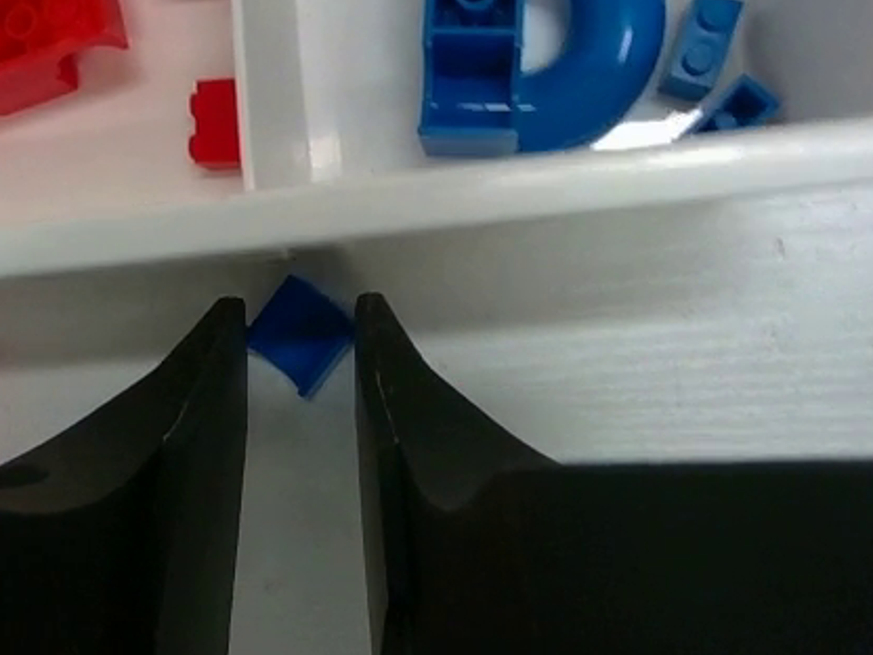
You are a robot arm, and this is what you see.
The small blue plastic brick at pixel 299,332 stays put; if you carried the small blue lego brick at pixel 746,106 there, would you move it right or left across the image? left
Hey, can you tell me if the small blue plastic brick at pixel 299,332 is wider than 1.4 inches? no
